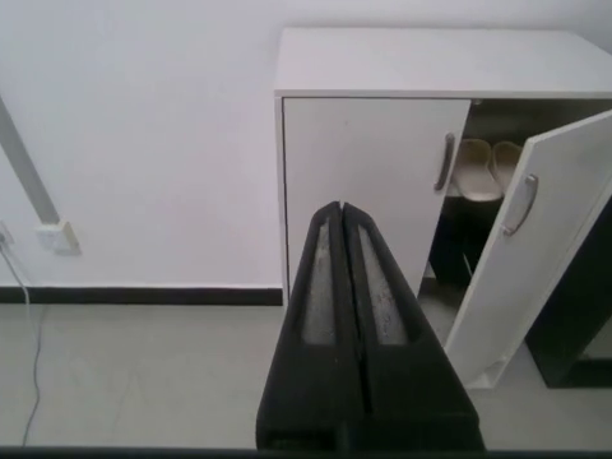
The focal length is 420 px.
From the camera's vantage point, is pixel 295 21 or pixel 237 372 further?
pixel 237 372

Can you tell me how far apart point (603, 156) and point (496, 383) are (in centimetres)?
66.1

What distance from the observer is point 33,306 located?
119.3cm

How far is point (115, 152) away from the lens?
0.888 metres

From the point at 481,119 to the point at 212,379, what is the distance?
2.852ft

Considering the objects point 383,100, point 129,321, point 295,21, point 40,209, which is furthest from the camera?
point 129,321

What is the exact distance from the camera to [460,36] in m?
0.709

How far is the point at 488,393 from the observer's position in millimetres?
1058

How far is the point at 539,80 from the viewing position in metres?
0.554

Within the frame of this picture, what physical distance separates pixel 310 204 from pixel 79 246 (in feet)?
2.380

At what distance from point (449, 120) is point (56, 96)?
724 millimetres

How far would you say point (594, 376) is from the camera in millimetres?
1006

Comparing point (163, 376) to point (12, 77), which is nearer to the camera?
point (12, 77)

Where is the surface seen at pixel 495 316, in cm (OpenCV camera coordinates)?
(34.7, 16.0, 76.4)

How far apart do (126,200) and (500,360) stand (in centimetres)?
92.6

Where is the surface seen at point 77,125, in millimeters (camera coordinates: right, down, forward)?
(-462, -209, 846)

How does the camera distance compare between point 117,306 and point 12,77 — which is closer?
point 12,77

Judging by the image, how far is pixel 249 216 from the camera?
1003 mm

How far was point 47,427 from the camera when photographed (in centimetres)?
97.0

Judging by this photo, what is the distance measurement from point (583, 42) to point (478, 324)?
0.512 meters

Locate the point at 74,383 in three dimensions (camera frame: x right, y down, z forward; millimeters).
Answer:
(-581, 386, 1044)

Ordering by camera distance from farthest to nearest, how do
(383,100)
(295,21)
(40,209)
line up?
(40,209) → (295,21) → (383,100)

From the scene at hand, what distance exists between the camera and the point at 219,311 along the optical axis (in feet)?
3.893
